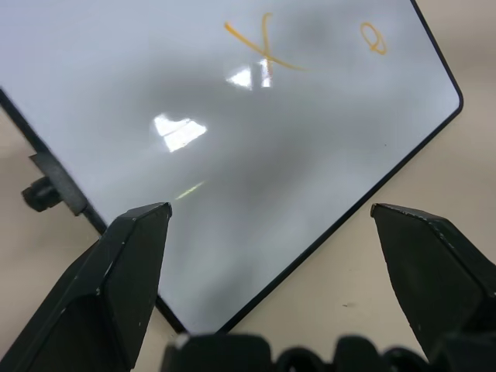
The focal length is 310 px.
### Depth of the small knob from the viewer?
12.8 centimetres

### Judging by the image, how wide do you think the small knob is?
1.3 centimetres

